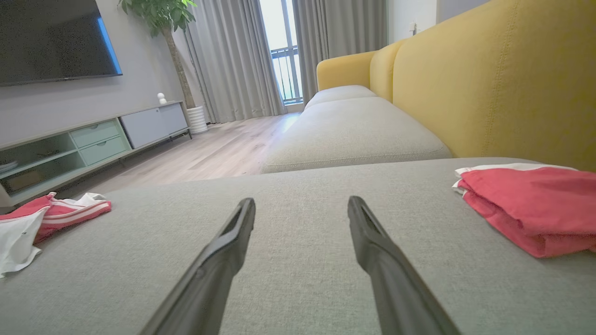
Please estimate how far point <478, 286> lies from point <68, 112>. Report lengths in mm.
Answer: Approximately 2936 mm.
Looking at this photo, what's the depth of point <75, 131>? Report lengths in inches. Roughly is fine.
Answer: Maybe 68 in.
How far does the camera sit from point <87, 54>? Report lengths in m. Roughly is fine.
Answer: The camera is 2.06 m from point <87, 54>.
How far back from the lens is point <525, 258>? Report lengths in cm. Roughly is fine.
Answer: The depth is 21 cm.
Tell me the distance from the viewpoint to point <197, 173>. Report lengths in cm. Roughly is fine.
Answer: 175 cm.
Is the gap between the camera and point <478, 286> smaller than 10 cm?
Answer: No.
